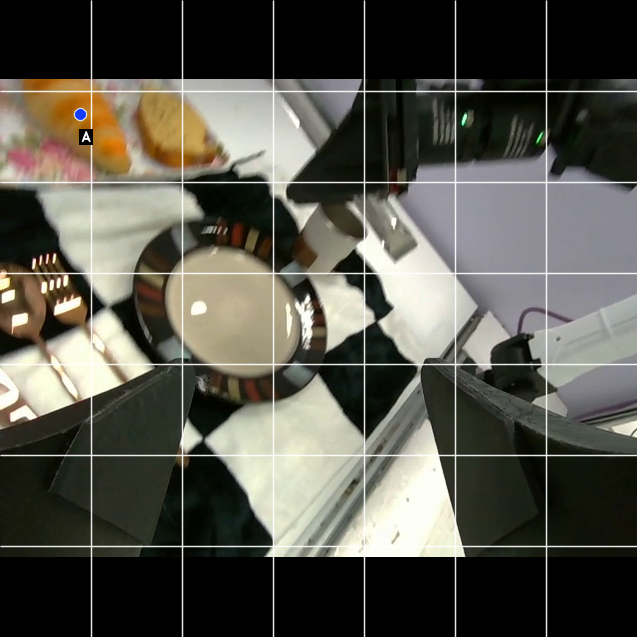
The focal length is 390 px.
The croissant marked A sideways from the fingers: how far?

Left 243 millimeters

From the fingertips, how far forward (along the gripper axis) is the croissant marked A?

About 338 millimeters

